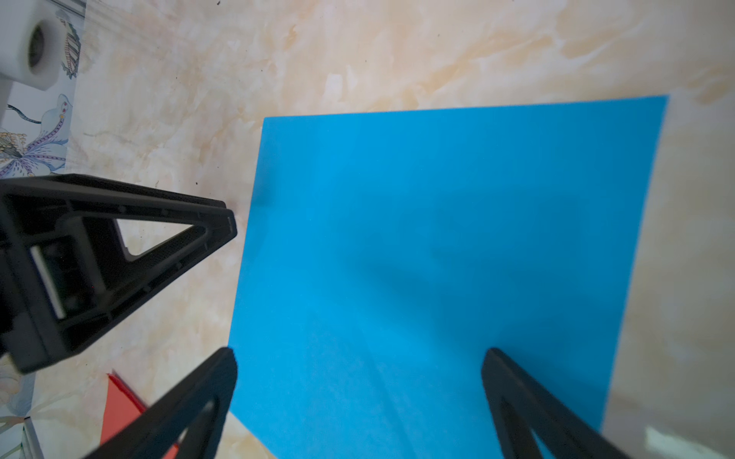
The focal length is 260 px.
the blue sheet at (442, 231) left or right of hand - Right.
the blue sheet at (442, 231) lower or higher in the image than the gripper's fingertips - Higher.
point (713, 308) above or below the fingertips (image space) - Above.
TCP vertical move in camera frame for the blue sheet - Up.
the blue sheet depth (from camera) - 109 mm.
